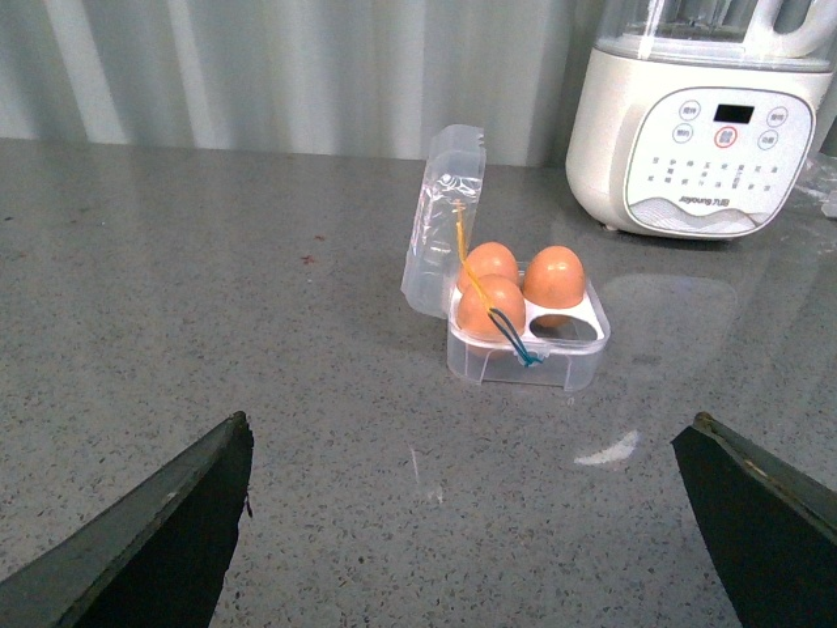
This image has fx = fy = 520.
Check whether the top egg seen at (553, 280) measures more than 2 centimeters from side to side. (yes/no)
yes

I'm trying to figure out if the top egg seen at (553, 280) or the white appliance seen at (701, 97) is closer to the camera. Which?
The closer one is the top egg.

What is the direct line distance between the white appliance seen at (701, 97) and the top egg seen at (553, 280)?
About 24.2 centimeters.

